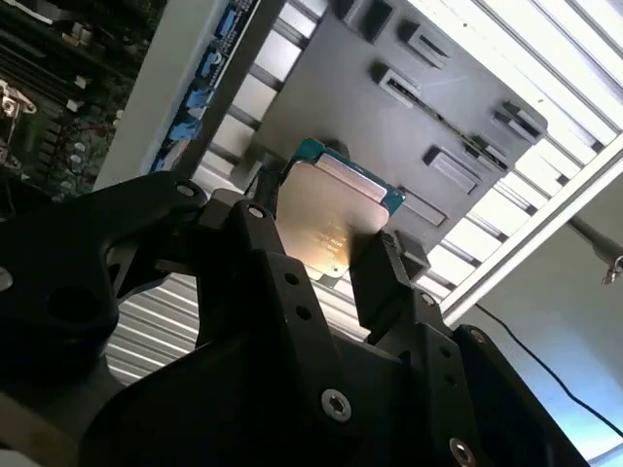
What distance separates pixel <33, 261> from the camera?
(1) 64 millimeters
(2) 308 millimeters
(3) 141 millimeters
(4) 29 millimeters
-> 1
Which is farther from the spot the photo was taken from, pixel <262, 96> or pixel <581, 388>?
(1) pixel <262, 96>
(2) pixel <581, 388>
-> 2
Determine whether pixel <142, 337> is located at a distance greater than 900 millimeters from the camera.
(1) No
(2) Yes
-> 1
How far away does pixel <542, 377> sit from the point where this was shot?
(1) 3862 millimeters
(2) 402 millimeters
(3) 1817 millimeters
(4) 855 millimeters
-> 3
